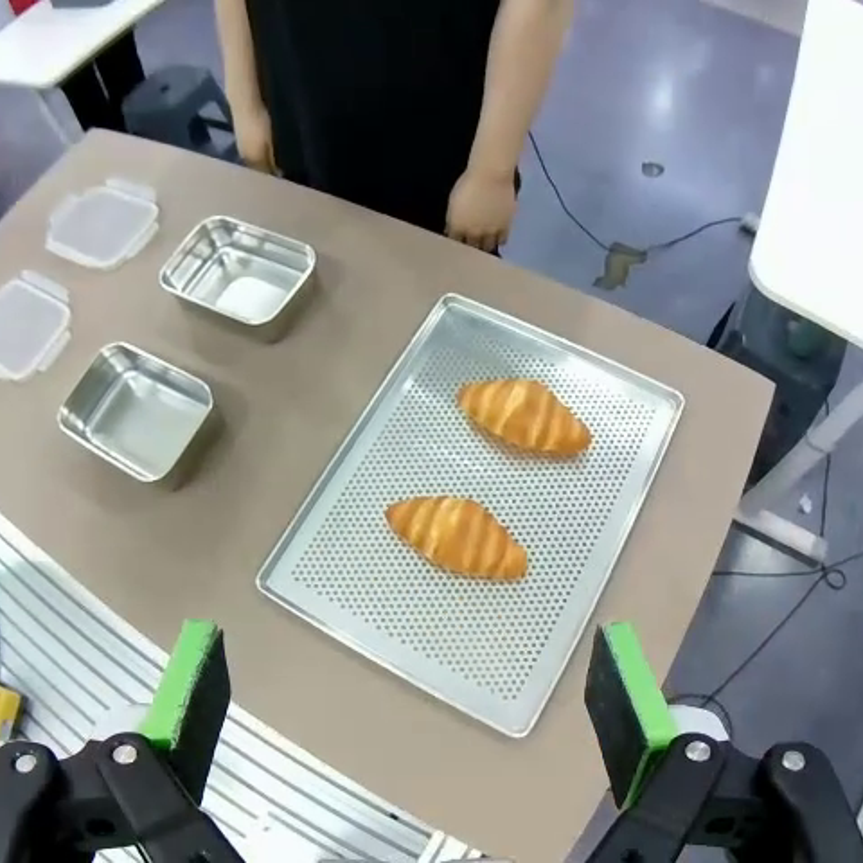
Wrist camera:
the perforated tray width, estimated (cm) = 31.0
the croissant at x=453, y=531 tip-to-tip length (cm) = 14.1
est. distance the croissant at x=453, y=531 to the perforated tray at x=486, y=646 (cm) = 11.7
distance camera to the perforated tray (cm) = 60.0
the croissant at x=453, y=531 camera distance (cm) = 60.1
